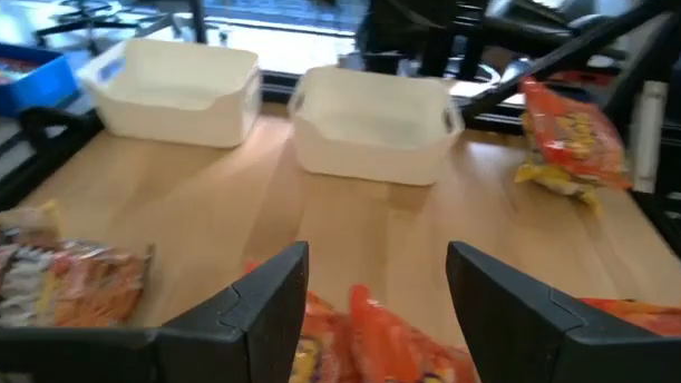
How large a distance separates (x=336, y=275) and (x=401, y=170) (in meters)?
0.159

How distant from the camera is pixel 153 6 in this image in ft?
8.426

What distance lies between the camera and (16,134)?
72.14 inches

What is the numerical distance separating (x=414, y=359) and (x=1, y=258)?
293mm

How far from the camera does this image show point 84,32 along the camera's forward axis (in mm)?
2712

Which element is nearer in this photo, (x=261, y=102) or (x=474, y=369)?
(x=474, y=369)

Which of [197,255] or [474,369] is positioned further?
[197,255]

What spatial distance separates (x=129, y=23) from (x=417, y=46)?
310.9 centimetres

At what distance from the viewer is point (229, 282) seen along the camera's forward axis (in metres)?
0.325

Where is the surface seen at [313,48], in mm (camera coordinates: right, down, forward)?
(-208, -1121, 2821)

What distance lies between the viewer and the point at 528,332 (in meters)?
0.066

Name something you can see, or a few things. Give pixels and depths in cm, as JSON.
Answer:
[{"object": "trays", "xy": [373, 121], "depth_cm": 52.7}]

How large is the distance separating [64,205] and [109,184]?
0.155 ft

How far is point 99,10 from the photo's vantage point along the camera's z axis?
9.205ft

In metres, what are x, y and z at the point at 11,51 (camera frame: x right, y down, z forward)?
(-1.918, -0.816, 2.103)

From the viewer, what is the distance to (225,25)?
3.031 meters

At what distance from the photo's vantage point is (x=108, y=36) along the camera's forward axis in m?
2.688

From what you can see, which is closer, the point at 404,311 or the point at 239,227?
the point at 404,311
